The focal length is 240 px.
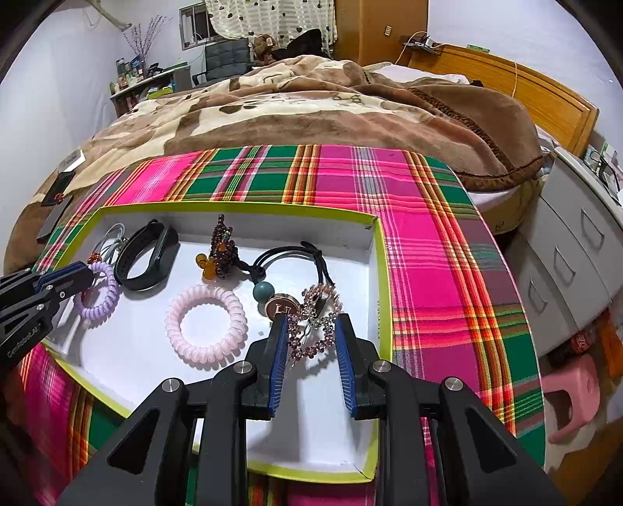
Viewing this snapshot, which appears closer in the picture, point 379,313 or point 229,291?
point 379,313

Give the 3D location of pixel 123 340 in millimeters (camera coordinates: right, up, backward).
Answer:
(-133, -57, -126)

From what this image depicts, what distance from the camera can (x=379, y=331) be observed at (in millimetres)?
115

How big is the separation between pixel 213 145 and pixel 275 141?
0.460 feet

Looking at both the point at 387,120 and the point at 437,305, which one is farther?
the point at 387,120

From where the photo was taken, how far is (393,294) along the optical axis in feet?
0.503

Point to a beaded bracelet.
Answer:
(223, 249)

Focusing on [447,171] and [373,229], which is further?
[447,171]

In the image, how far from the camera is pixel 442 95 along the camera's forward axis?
565 millimetres

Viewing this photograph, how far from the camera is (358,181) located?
9.45 inches

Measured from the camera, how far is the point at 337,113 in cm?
55.1

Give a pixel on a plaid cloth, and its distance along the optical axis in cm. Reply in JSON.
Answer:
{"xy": [428, 253], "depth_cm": 17.6}

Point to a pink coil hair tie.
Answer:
(205, 323)

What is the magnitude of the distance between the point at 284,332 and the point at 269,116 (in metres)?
0.603

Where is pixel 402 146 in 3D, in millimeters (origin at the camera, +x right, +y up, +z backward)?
(187, 231, -416)

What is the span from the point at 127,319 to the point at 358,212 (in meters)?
0.186

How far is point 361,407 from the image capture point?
0.061 metres

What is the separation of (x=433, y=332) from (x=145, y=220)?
251mm

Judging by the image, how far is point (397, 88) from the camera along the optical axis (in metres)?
0.717

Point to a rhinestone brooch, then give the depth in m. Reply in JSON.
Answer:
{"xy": [315, 323], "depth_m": 0.131}

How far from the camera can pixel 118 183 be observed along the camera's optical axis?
279 mm
